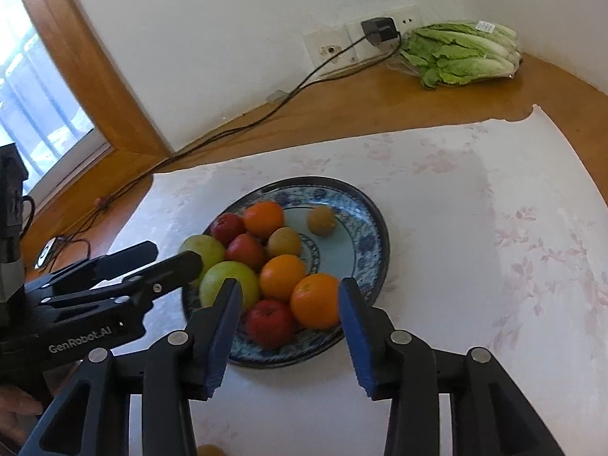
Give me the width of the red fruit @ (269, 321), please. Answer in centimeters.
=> Approximately 3.2 cm.
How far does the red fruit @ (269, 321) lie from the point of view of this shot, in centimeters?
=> The camera is 16.1 cm from the red fruit @ (269, 321).
